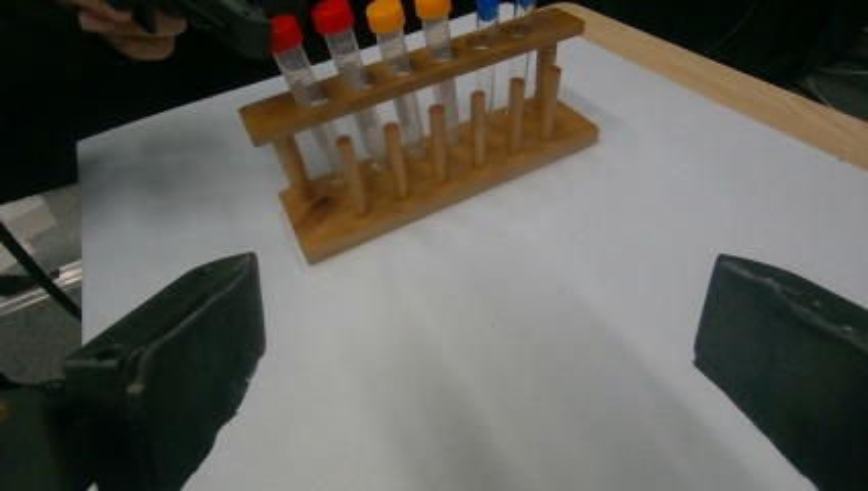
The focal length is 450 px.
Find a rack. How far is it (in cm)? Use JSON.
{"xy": [344, 209], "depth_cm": 30.5}
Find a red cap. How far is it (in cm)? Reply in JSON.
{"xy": [287, 35], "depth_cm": 23.1}
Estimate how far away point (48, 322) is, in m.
1.057
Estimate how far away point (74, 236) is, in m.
1.262
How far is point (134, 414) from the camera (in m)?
0.055
